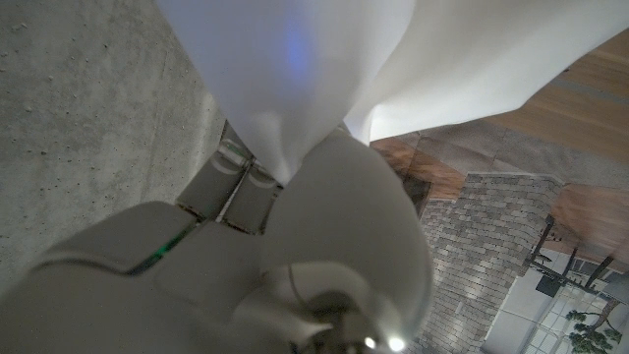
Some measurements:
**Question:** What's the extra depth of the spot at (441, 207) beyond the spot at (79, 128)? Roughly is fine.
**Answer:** 33 cm farther.

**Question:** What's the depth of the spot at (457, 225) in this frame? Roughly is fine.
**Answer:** It's 66 cm away.

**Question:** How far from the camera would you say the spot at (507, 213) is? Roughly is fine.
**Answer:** Around 65 cm.

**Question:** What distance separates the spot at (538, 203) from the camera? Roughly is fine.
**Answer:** I'd say 64 cm.

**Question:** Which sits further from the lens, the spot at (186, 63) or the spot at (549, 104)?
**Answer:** The spot at (186, 63), I'd say.

